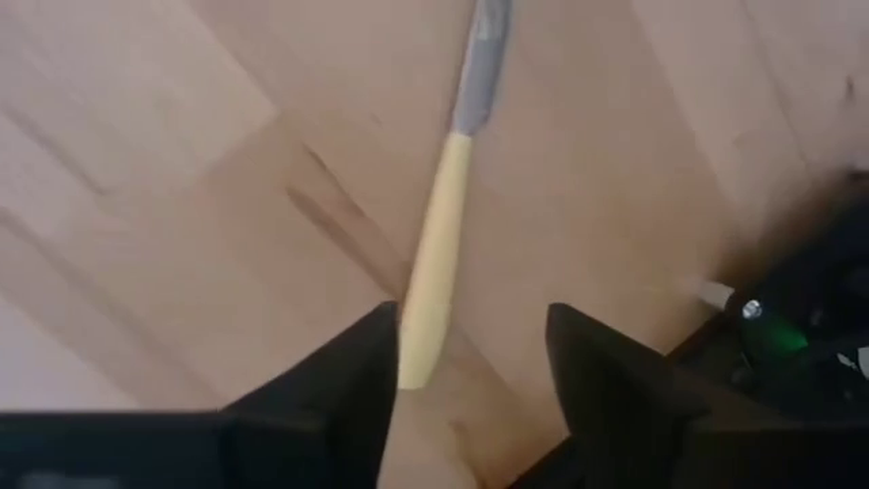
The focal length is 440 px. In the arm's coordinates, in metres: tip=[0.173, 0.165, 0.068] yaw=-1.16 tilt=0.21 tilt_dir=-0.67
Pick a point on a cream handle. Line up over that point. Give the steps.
Cream handle: at (432, 273)
Where the gripper would land: (423, 236)
Error right in the picture ≈ 0.004 m
Error up in the picture ≈ -0.017 m
Picture right, in the arm's axes = (cos(yaw), sin(yaw)) = (cos(-1.16), sin(-1.16)) = (0.399, -0.917)
Picture up, in the arm's axes = (-sin(yaw), cos(yaw)) = (0.917, 0.399)
Move = error right × picture right + error up × picture up = 0.004 × (0.399, -0.917) + (-0.017) × (0.917, 0.399) = (-0.014, -0.010) m
Goal = tip + move = (0.173, 0.165) + (-0.014, -0.010) = (0.159, 0.155) m
Distance to move = √((-0.014)² + (-0.010)²) = 0.017 m
Already lined up (within 0.02 m)? 0.017 < 0.02, so yes
